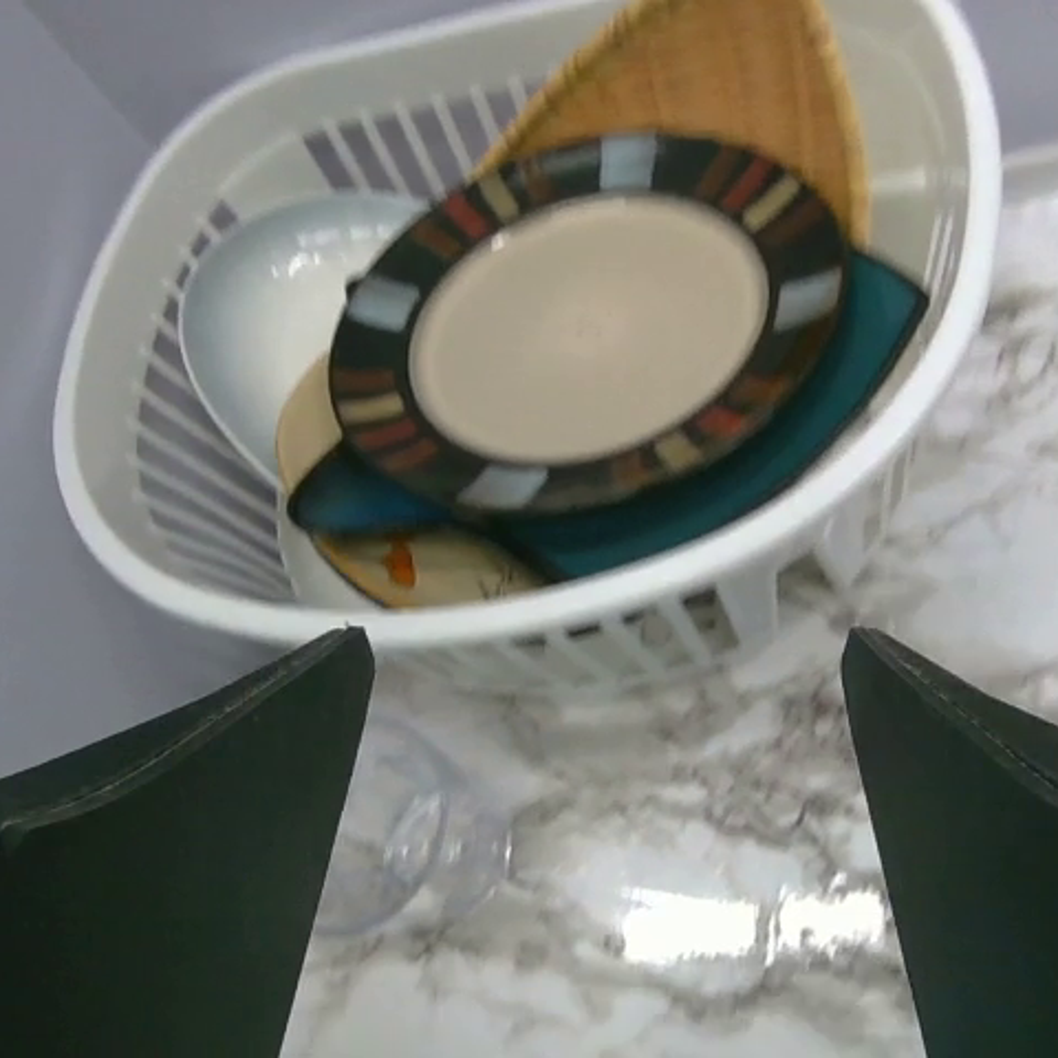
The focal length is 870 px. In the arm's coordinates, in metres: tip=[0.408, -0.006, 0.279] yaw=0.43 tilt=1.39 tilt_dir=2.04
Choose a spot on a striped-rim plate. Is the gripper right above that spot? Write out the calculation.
Striped-rim plate: pixel (587, 320)
Spot straight below the gripper: (777, 872)
Error right in the image ≈ -0.050 m
Error up in the image ≈ 0.214 m
Image right, in the arm's axes = (cos(yaw), sin(yaw)) = (cos(0.43), sin(0.43)) = (0.909, 0.417)
Image up, in the arm's axes = (-sin(yaw), cos(yaw)) = (-0.417, 0.909)
Move = error right * image right + error up * image up = -0.050 * (0.909, 0.417) + 0.214 * (-0.417, 0.909) = (-0.135, 0.174) m
Goal = tip + move = (0.408, -0.006) + (-0.135, 0.174) = (0.273, 0.168) m
Length of the move = sqrt((-0.135)^2 + 0.174^2) = 0.220 m
Lined up (within 0.02 m)? 0.220 >= 0.02, so no
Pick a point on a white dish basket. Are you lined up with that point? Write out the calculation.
White dish basket: pixel (964, 199)
Spot straight below the gripper: (777, 872)
Error right in the image ≈ 0.103 m
Error up in the image ≈ 0.197 m
Image right, in the arm's axes = (cos(yaw), sin(yaw)) = (cos(0.43), sin(0.43)) = (0.909, 0.417)
Image up, in the arm's axes = (-sin(yaw), cos(yaw)) = (-0.417, 0.909)
Move = error right * image right + error up * image up = 0.103 * (0.909, 0.417) + 0.197 * (-0.417, 0.909) = (0.011, 0.222) m
Goal = tip + move = (0.408, -0.006) + (0.011, 0.222) = (0.419, 0.216) m
Length of the move = sqrt(0.011^2 + 0.222^2) = 0.222 m
Lined up (within 0.02 m)? 0.222 >= 0.02, so no
